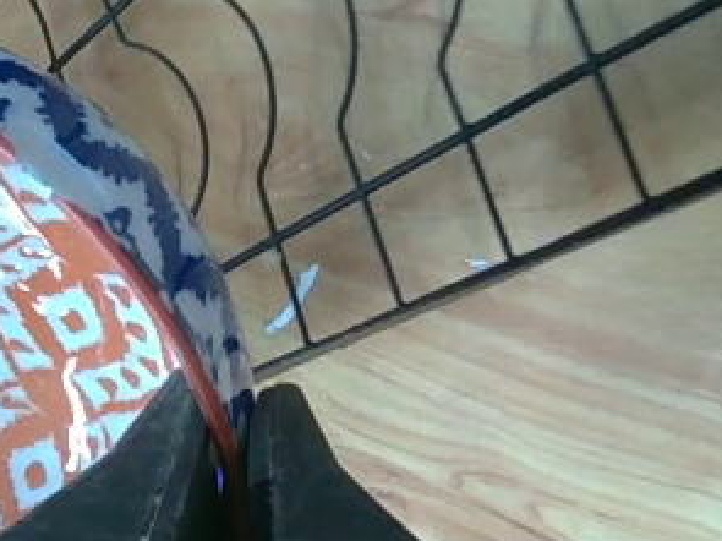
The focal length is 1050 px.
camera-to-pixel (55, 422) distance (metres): 0.17
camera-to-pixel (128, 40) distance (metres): 0.36
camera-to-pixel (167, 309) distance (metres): 0.11
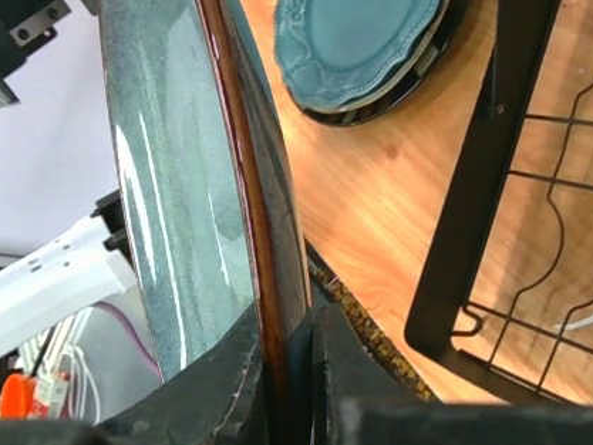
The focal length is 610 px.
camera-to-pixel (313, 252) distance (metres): 0.56
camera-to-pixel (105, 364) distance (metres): 0.84
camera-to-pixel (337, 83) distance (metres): 0.51
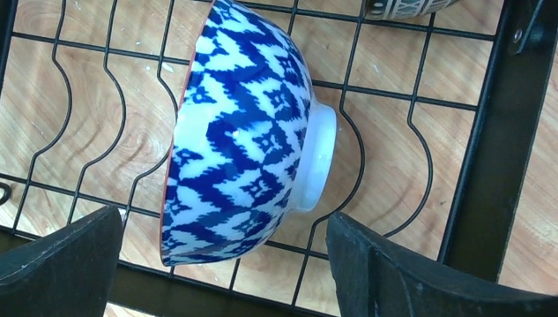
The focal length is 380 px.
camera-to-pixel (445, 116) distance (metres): 0.23
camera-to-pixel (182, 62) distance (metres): 0.22
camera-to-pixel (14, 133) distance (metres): 0.25
